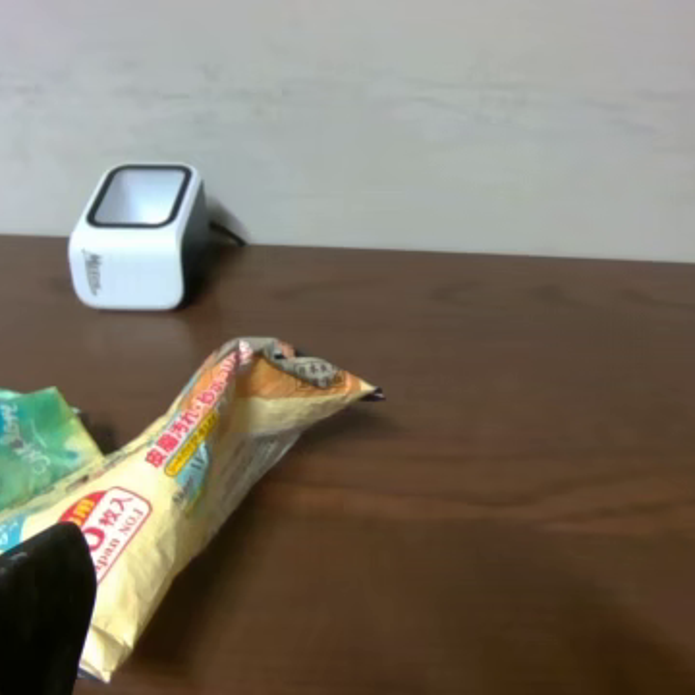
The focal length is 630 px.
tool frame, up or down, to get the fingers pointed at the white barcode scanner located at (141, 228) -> down
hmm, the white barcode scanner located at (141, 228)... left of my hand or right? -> left
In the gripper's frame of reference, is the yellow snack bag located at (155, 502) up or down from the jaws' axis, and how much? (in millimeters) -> 80 mm down
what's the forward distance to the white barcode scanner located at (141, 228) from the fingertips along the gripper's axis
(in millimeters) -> 398 mm
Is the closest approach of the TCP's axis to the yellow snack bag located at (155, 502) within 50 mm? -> no
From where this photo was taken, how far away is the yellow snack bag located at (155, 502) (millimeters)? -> 234 mm
